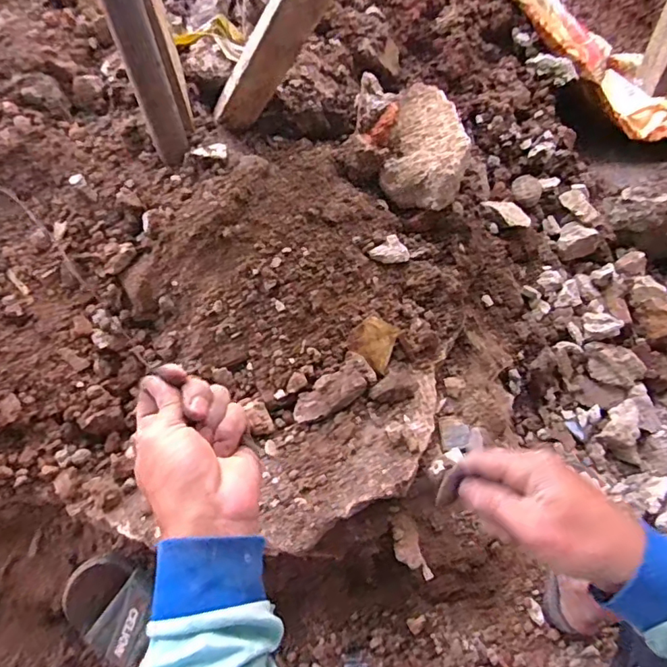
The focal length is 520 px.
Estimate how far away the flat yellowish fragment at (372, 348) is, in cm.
79.3
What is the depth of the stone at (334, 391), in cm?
75.1
